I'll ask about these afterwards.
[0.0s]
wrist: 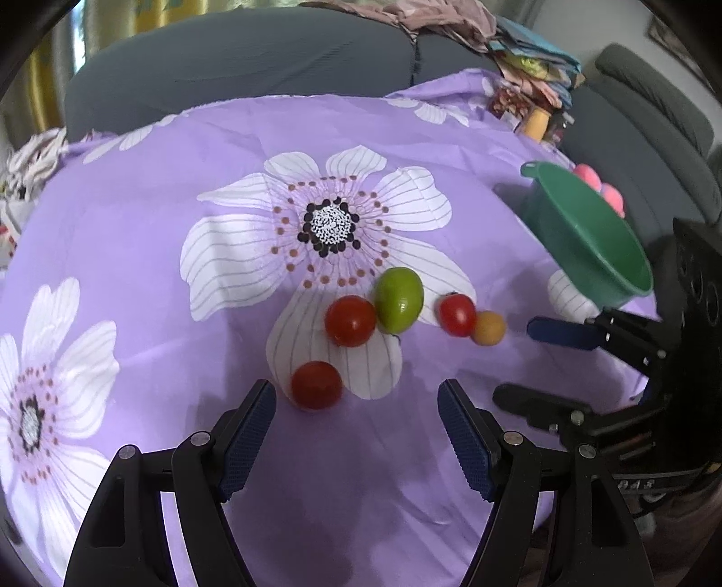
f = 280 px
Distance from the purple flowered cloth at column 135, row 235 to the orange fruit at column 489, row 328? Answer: 29.5 centimeters
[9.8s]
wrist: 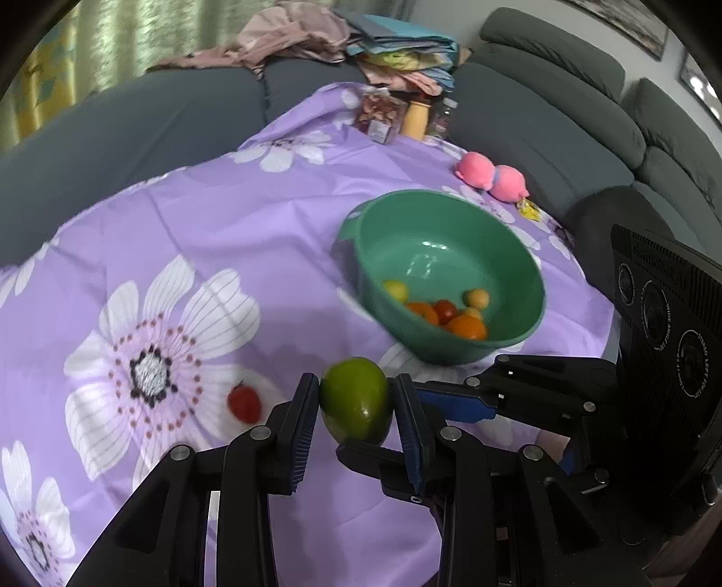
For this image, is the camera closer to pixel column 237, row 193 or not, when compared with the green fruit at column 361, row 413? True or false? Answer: False
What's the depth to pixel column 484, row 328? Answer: 24.8 centimeters
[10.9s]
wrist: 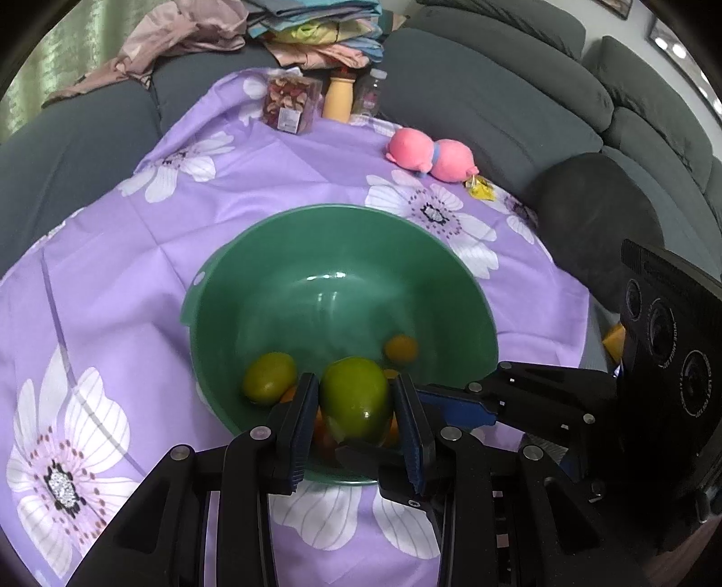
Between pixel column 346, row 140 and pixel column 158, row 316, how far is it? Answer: 48.3 centimeters
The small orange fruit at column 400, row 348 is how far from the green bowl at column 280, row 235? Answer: 13.4 centimeters
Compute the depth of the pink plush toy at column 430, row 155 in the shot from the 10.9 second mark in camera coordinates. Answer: 44.4 centimeters
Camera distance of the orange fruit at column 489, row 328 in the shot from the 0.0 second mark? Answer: 18.1 centimeters
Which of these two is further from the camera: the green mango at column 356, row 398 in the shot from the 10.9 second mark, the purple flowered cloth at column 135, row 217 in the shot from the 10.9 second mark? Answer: The purple flowered cloth
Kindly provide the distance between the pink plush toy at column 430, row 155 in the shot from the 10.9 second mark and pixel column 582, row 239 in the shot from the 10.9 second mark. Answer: 35.5 centimeters
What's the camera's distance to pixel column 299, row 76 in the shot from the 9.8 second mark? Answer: 44.0 centimeters
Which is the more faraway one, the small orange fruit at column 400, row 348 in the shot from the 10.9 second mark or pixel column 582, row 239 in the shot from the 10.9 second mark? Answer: Pixel column 582, row 239 in the shot from the 10.9 second mark
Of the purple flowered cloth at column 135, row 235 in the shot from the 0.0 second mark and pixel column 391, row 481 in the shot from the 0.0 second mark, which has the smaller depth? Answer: Pixel column 391, row 481 in the shot from the 0.0 second mark
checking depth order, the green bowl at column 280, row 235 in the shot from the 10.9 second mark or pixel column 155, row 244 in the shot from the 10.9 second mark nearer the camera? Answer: The green bowl at column 280, row 235 in the shot from the 10.9 second mark
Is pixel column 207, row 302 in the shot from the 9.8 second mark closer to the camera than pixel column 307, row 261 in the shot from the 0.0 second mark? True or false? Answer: False
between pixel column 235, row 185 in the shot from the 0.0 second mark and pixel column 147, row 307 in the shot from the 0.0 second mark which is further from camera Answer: Pixel column 235, row 185 in the shot from the 0.0 second mark
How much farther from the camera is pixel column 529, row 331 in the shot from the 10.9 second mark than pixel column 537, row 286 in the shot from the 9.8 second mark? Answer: 5.9 centimeters
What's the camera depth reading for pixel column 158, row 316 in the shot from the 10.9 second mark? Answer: 20.2 centimeters
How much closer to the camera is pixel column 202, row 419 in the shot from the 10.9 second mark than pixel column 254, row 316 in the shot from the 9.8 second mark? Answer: 7.7 centimeters
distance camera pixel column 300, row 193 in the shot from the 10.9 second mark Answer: 30.9 centimeters
